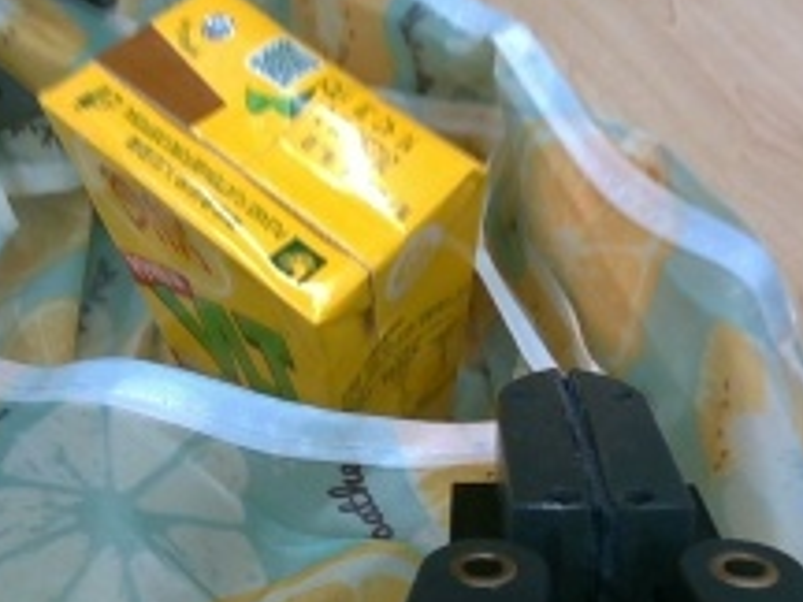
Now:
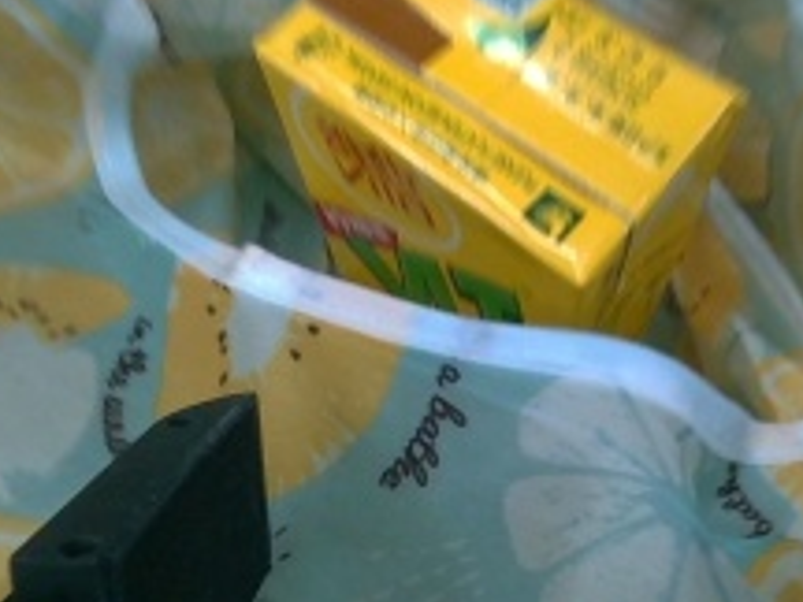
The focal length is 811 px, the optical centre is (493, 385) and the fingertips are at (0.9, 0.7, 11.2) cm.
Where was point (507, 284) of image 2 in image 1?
[273, 326]
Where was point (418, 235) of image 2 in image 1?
[203, 283]
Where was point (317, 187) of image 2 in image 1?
[120, 238]
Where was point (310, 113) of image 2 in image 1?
[93, 161]
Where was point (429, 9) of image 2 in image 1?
[206, 76]
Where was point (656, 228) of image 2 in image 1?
[409, 280]
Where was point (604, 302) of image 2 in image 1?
[373, 348]
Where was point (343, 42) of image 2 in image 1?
[123, 100]
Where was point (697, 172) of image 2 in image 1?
[446, 232]
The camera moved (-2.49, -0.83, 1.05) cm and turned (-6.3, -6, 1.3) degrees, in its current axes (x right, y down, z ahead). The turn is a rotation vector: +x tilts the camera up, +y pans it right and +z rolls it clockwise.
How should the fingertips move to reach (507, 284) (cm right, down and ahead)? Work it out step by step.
In image 1: (273, 326)
Lens distortion: small
Without the rotation = (273, 326) rotated by (6.3, 6, -1.3) degrees = (357, 242)
Disparity in x = 357 - 507 = -150 px
Pixels from centre = 357 - 493 = -136 px
Depth = (focal length · move right - pixels from centre · move ahead) / disparity = (811 · (-2.49) - (-136) · 1.05) / (-150) = (-2019.39 - (-142.8)) / (-150) = -1876.59 / (-150) = 12.5 cm
Right of the camera = (x - centre x) · depth / focal length = (507 - 493) · 12.5 / 811 = 0.2 cm
Down from the camera = (y - centre y) · depth / focal length = (284 - 385) · 12.5 / 811 = -1.6 cm
Offset = (right, down, depth) - fingertips = (0.2, -1.6, 12.5) - (0.9, 0.7, 11.2) = (-0.7, -2.3, 1.3) cm
If I closed now, would that point be between the fingertips? no
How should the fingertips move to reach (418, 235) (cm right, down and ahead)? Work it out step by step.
In image 1: (203, 283)
Lens distortion: small
Without the rotation = (203, 283) rotated by (6.3, 6, -1.3) degrees = (288, 201)
Disparity in x = 288 - 418 = -130 px
Pixels from centre = 288 - 493 = -205 px
Depth = (focal length · move right - pixels from centre · move ahead) / disparity = (811 · (-2.49) - (-205) · 1.05) / (-130) = (-2019.39 - (-215.25)) / (-130) = -1804.14 / (-130) = 13.9 cm
Right of the camera = (x - centre x) · depth / focal length = (418 - 493) · 13.9 / 811 = -1.3 cm
Down from the camera = (y - centre y) · depth / focal length = (235 - 385) · 13.9 / 811 = -2.6 cm
Offset = (right, down, depth) - fingertips = (-1.3, -2.6, 13.9) - (0.9, 0.7, 11.2) = (-2.2, -3.3, 2.7) cm
If I closed now, would that point be between the fingertips? no
